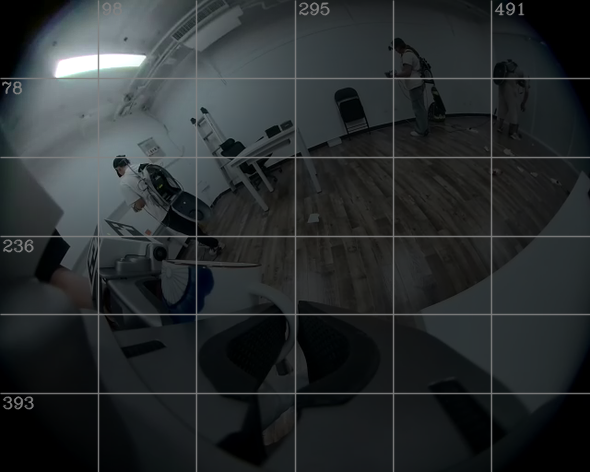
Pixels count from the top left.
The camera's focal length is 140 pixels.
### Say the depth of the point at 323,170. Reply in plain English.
Around 6.5 feet.

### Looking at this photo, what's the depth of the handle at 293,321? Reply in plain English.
That's 0.3 feet.

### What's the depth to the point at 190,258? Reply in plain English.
6.9 feet.

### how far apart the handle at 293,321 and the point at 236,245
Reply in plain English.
That's roughly 5.7 feet.

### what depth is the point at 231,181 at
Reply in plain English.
Roughly 10.6 feet from the viewpoint.

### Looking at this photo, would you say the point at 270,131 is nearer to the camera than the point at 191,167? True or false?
True.

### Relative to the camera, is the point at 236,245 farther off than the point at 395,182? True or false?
True.

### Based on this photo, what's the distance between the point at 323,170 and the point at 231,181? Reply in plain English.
About 7.8 feet.

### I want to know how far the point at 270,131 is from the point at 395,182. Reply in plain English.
Somewhere around 4.7 feet.

